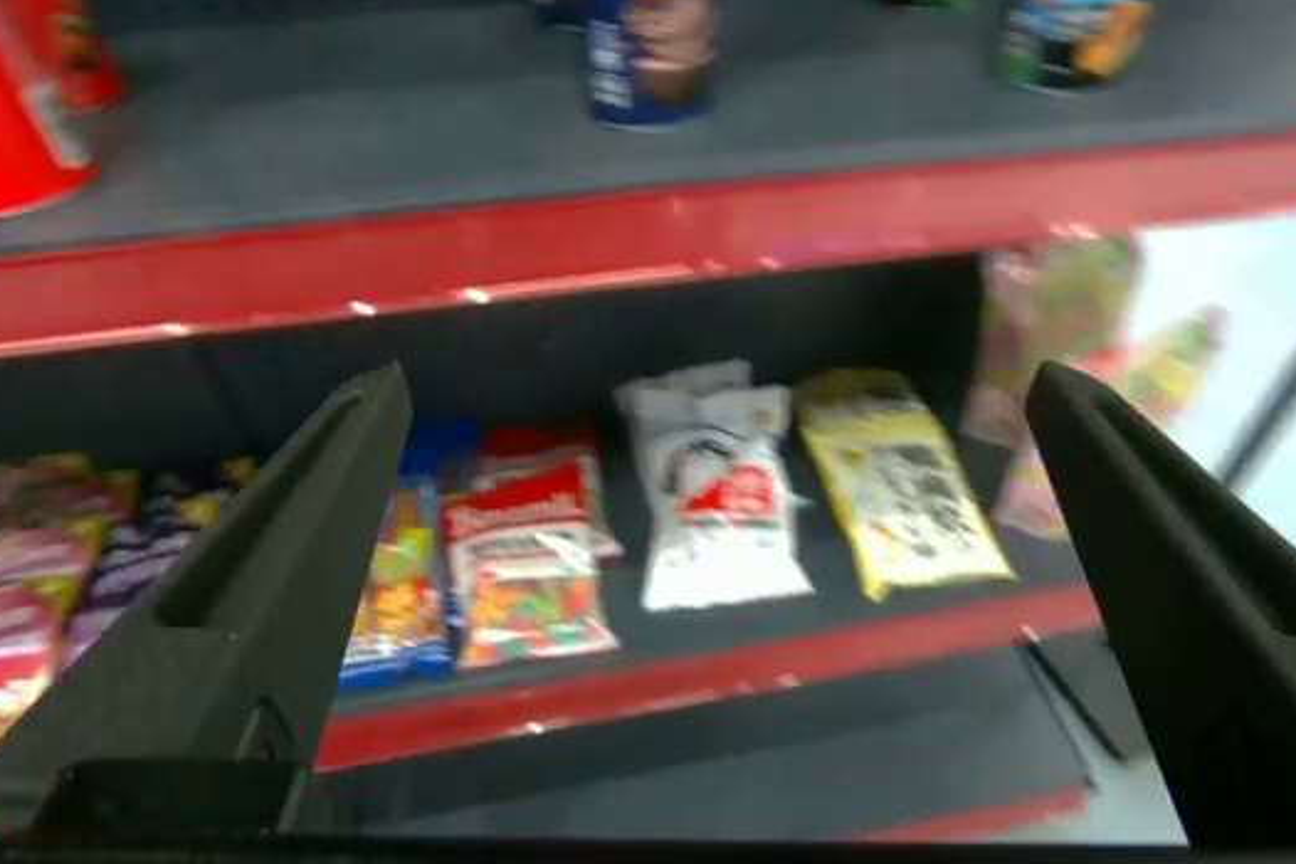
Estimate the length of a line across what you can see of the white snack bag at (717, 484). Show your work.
Actual span ≈ 13.6 cm
Edges: (644, 493), (786, 476)
Apparent span = sqrt((786 - 644)^2 + (493 - 476)^2) = 143 px
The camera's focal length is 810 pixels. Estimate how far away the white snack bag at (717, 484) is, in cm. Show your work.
Distance = focal length * actual span / apparent span = 810 * 13.6 / 143 = 77.0 cm
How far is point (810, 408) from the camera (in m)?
0.848
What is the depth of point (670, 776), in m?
1.043
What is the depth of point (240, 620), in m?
0.077
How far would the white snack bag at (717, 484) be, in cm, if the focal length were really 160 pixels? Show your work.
Distance = focal length * actual span / apparent span = 160 * 13.6 / 143 = 15.2 cm
